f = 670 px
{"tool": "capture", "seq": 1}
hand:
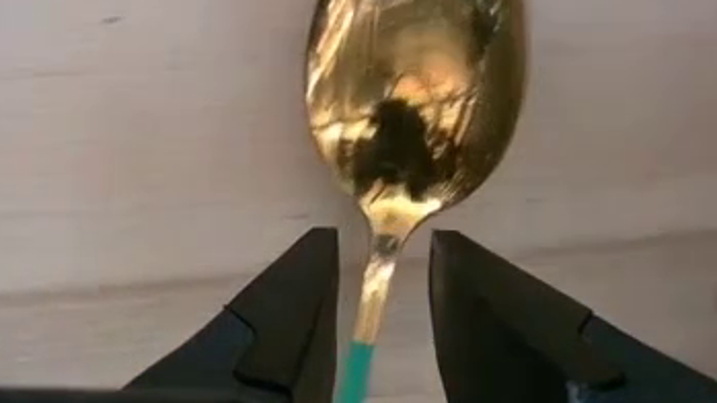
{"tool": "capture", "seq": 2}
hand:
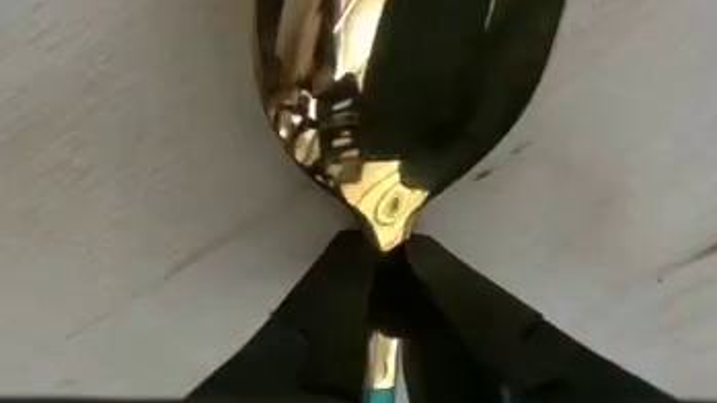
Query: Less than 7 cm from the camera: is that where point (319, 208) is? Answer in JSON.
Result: {"value": false}
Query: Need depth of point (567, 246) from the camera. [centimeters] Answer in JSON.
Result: {"value_cm": 11.5}
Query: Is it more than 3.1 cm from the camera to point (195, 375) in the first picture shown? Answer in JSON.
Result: {"value": true}
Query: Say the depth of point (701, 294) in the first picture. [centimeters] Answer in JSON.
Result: {"value_cm": 15.3}
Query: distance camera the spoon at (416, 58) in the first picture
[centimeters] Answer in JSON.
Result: {"value_cm": 12.6}
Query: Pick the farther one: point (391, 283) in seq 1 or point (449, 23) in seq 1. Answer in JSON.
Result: {"value": "point (391, 283) in seq 1"}
